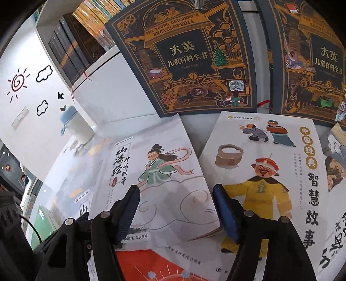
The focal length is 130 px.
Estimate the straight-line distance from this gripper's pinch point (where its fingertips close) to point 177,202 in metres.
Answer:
0.013

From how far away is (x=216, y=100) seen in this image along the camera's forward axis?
20.3 centimetres

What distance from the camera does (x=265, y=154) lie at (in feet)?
0.417

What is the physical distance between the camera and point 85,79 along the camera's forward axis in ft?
0.885

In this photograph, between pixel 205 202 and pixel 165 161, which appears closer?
pixel 205 202

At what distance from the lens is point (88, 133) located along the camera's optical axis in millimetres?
382

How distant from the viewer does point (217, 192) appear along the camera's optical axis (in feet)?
0.331

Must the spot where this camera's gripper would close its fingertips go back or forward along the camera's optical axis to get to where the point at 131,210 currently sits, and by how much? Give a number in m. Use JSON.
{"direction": "back", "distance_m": 0.036}

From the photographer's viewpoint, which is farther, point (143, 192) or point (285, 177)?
point (143, 192)

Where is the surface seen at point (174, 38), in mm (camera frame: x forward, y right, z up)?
(134, 0, 159)

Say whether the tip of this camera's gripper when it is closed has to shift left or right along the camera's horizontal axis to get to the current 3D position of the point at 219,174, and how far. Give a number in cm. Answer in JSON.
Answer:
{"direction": "right", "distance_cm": 4.6}

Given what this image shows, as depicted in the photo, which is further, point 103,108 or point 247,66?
point 103,108

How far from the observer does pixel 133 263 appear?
0.311ft

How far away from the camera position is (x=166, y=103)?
0.799 feet

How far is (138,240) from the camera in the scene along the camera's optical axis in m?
0.107

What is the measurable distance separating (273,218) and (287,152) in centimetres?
7.9

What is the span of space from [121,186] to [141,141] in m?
0.096

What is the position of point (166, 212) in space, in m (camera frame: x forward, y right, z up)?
(0.120, -0.008, -0.057)

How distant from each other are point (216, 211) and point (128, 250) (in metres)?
0.098

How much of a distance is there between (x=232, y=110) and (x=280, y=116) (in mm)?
86

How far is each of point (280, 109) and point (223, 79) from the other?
0.332 ft

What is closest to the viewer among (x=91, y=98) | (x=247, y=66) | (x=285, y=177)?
(x=285, y=177)

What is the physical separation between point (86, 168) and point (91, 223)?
0.876 feet

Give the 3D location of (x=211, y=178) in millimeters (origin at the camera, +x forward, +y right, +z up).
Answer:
(134, 39, -27)

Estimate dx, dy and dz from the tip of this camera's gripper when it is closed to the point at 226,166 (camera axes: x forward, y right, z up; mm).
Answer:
(8, 56, 22)

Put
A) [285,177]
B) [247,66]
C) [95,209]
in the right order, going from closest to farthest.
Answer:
[285,177] < [247,66] < [95,209]

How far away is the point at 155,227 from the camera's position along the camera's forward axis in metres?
0.112
